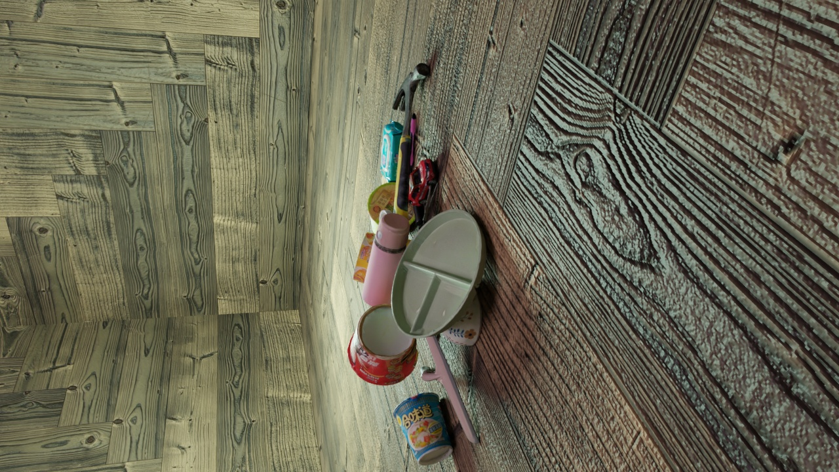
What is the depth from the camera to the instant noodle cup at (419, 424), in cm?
115.2
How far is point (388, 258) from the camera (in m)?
1.145
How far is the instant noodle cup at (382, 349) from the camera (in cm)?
112.3
